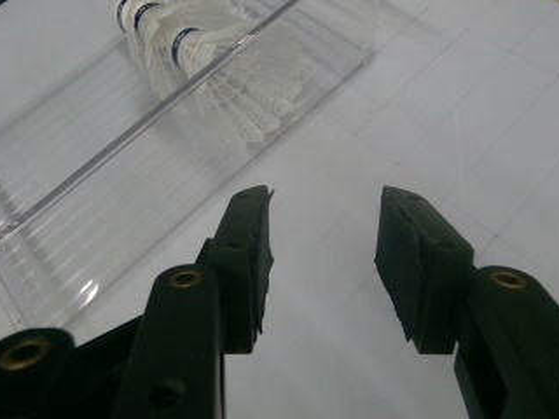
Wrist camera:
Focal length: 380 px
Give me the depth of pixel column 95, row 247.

Somewhere near 21 centimeters.

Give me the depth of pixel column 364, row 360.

Somewhere near 17 centimeters.

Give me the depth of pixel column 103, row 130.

Somewhere near 24 centimeters.

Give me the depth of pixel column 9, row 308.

Somewhere near 21 centimeters.

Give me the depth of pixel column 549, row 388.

Somewhere near 5 centimeters.

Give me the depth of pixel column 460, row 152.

Somewhere near 20 centimeters.

